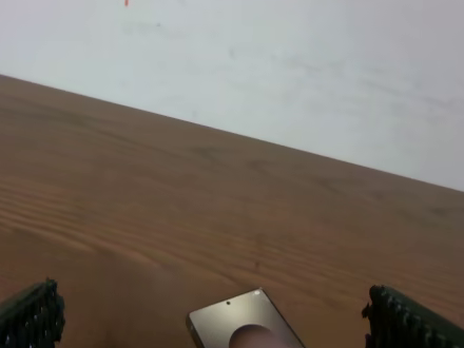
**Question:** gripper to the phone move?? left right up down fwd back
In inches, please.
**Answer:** Right by 0.8 inches, down by 6.0 inches, forward by 4.4 inches

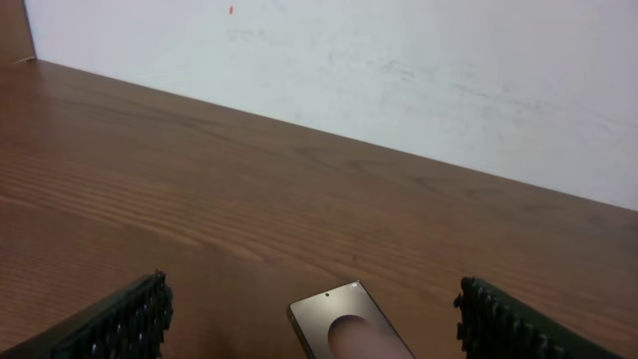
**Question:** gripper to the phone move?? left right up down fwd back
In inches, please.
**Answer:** Right by 0.8 inches, down by 6.1 inches, forward by 4.4 inches

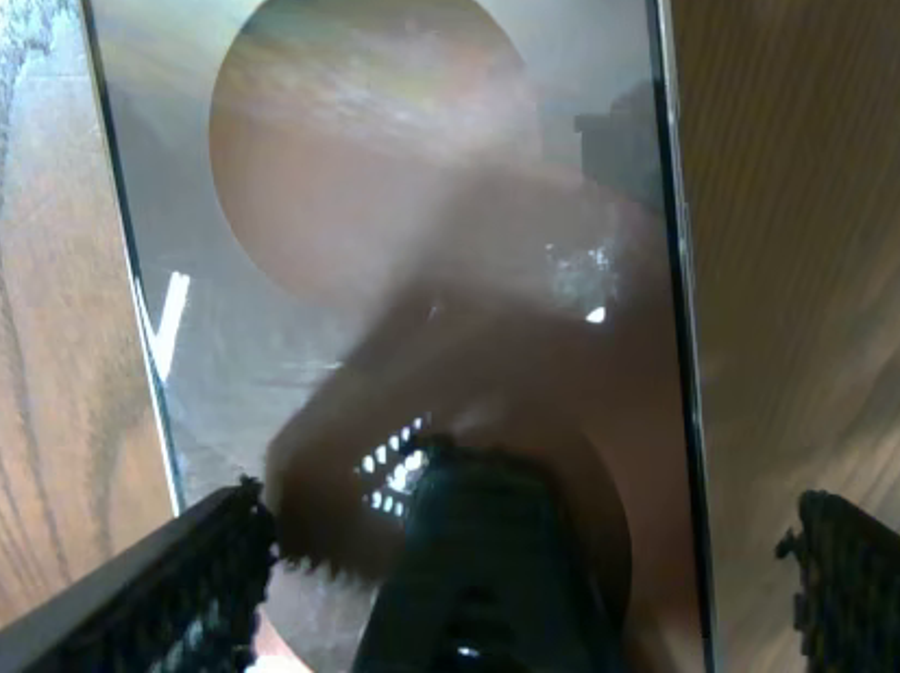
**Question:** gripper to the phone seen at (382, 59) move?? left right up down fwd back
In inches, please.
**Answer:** Left by 1.5 inches, up by 1.8 inches, forward by 4.1 inches

